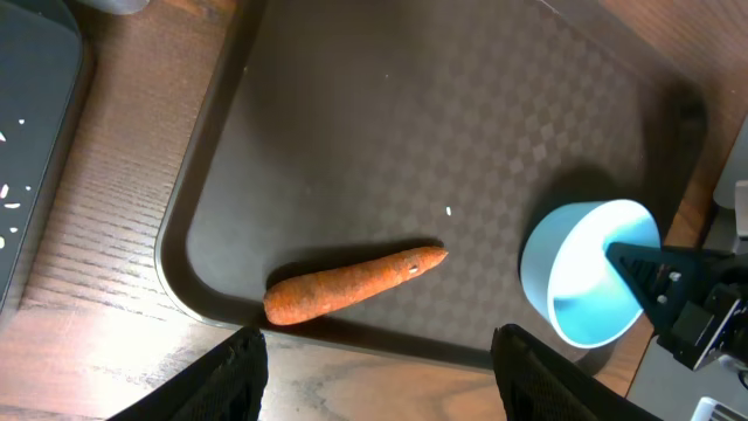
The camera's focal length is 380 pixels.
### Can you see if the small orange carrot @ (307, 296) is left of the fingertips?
Yes.

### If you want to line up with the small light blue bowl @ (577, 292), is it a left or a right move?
Right.

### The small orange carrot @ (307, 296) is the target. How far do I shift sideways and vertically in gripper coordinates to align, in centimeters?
Left by 4.1 centimetres / down by 7.6 centimetres.

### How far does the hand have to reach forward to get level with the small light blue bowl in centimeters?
20.4 centimetres.

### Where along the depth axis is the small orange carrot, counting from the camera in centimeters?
23.1 centimetres.

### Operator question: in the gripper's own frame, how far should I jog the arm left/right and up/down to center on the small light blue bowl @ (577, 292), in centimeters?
Right by 18.2 centimetres / down by 14.5 centimetres.

